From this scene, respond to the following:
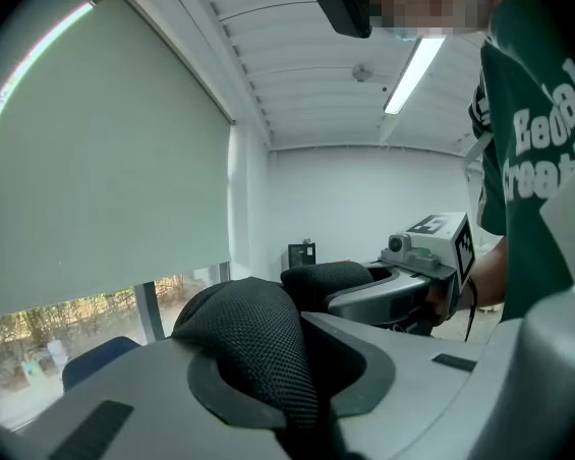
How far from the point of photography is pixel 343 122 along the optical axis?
241.0cm

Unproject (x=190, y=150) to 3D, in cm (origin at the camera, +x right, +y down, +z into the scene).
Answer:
(-82.4, -69.4, 111.5)

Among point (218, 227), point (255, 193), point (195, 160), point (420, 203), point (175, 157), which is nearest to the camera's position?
point (175, 157)

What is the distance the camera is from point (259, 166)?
2.31 m

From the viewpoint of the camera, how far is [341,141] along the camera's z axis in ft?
8.94

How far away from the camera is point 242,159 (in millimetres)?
1833

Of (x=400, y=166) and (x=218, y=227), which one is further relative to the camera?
(x=400, y=166)

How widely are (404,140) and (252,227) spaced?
349.3cm

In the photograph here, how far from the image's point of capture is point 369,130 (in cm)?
257.2

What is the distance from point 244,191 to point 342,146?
2.33 m

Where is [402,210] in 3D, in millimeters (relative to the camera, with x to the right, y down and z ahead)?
(2262, -408, 2629)

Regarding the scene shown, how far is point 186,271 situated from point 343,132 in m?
3.38

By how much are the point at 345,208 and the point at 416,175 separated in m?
1.81

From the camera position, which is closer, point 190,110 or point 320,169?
point 190,110

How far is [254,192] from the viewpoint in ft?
6.80

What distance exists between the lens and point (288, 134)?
2.81 metres

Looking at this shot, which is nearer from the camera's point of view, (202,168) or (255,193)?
(202,168)

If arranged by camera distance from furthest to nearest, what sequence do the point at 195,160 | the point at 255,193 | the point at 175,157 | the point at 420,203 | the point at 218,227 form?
the point at 420,203 → the point at 255,193 → the point at 218,227 → the point at 195,160 → the point at 175,157

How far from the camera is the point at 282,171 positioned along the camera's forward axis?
299.1 cm

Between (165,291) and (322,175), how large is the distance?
296.2cm

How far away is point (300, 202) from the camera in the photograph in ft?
9.52

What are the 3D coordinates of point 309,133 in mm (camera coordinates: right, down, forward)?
(444, -1910, 2775)

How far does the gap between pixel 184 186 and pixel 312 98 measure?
7.086ft
